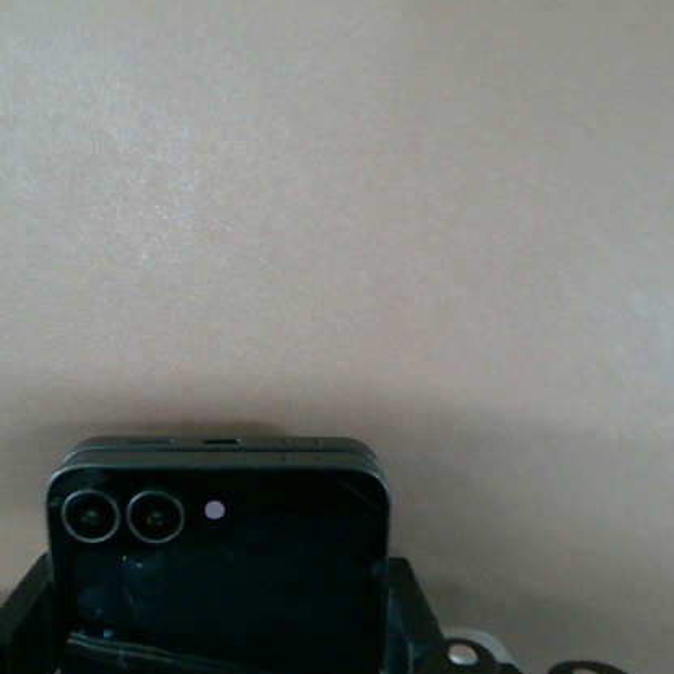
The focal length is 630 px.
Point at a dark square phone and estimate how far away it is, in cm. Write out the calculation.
Position in the image: (235, 553)
Edges: (51, 554), (385, 569)
Apparent span = √((385 - 51)² + (569 - 554)²) = 334 px
Physical span ≈ 7.0 cm
Distance = focal length × physical span / apparent span = 630 × 7.0 / 334 = 13.2 cm
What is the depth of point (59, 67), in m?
0.152
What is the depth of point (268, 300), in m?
0.159
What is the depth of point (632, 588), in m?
0.171
